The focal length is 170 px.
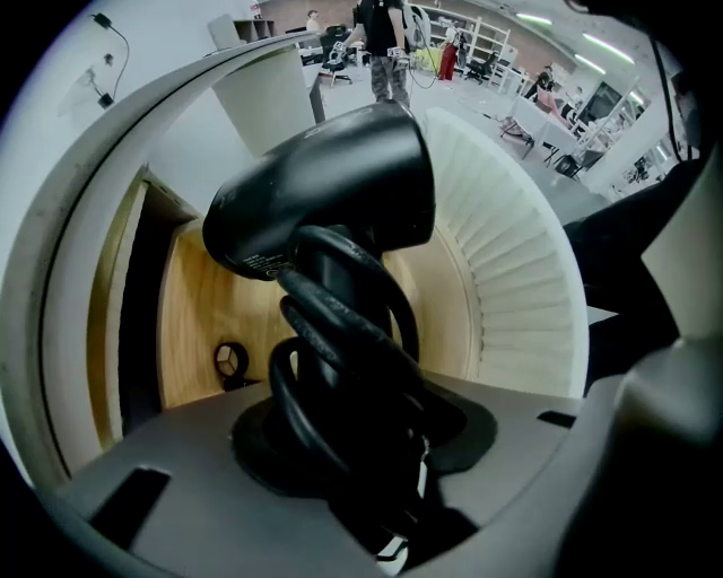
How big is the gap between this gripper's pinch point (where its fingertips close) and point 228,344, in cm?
21.0

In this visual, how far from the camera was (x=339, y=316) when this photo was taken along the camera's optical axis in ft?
0.24

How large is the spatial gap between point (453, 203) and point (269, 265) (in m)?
0.14

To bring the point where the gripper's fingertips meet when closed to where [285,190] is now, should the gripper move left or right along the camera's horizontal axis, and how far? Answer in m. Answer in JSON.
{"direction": "left", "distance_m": 0.046}

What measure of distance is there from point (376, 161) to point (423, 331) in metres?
0.21

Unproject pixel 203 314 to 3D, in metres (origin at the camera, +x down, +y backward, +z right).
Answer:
(0.032, -0.178, -0.209)

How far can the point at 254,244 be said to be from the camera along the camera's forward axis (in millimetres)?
93

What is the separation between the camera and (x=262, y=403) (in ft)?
0.21

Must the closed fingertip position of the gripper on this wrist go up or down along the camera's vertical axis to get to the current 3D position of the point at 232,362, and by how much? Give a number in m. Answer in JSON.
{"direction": "down", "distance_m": 0.046}

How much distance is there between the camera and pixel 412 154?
6.3cm

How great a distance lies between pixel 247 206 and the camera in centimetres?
8.1

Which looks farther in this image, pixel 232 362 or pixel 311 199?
pixel 232 362

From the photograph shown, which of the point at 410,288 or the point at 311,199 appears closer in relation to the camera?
the point at 311,199

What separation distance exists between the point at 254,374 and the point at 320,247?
219 mm

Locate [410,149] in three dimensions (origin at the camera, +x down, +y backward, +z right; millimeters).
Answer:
(-64, -63, 22)

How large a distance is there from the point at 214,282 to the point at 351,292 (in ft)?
0.75

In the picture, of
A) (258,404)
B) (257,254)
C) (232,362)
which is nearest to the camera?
(258,404)

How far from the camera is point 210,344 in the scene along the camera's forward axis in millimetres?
184

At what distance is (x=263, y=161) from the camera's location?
7.9 centimetres

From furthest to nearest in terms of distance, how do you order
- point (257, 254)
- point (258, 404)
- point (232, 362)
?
point (232, 362) → point (257, 254) → point (258, 404)

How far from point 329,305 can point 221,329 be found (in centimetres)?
23.0

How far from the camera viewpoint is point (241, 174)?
0.09 metres

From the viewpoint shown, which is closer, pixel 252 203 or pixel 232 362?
pixel 252 203

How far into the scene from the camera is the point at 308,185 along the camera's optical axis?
73 mm

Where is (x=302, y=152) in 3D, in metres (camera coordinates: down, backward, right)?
(-0.071, -0.071, -0.031)

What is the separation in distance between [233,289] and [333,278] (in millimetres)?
221

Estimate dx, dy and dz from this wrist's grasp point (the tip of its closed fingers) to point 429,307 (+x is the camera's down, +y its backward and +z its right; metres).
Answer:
(-0.032, -0.093, 0.077)
